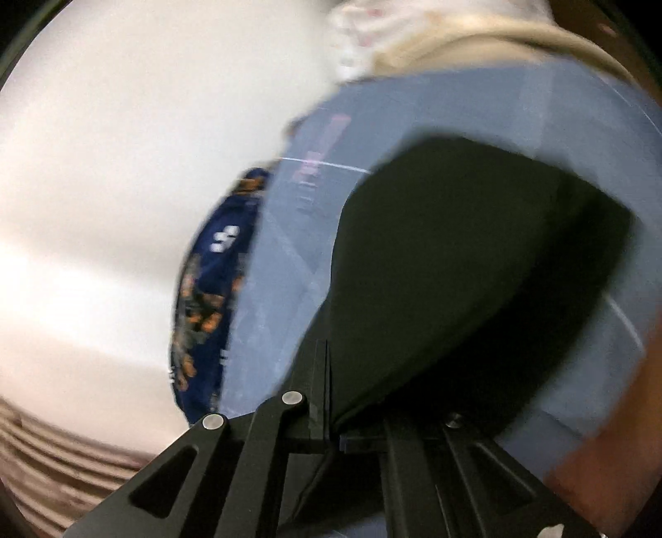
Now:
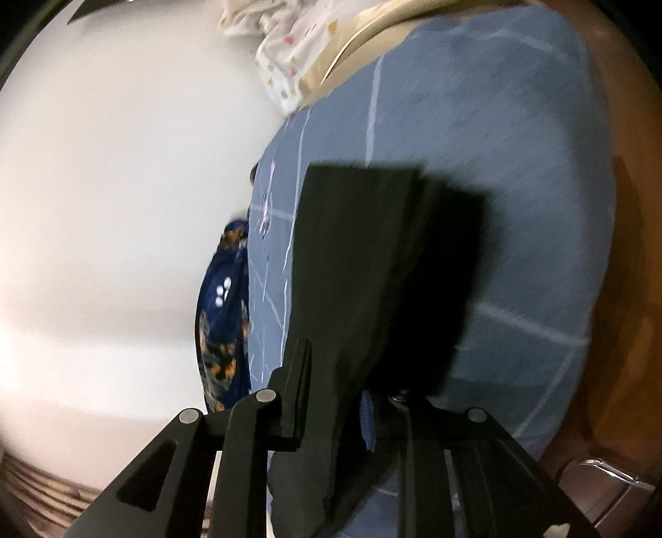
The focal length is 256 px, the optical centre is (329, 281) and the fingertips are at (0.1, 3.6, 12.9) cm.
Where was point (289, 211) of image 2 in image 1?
[356, 168]
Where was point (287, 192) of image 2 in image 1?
[358, 148]
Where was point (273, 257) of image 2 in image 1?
[318, 212]
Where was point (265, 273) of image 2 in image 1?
[294, 228]
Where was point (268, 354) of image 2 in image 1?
[272, 316]
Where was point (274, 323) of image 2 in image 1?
[295, 282]
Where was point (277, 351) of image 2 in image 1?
[289, 315]
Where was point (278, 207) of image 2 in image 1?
[337, 161]
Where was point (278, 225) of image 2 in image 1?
[333, 180]
